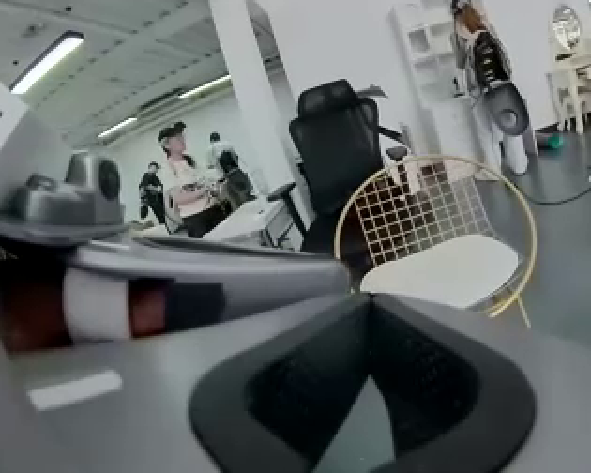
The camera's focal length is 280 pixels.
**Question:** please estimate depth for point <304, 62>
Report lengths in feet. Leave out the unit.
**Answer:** 8.8

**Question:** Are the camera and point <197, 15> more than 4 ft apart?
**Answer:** yes

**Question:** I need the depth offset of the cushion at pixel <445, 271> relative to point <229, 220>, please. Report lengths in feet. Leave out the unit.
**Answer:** -4.8

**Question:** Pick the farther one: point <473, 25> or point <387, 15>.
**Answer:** point <387, 15>

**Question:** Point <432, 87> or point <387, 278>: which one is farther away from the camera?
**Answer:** point <432, 87>

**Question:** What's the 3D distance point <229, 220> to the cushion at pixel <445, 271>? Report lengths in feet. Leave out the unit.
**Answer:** 5.6

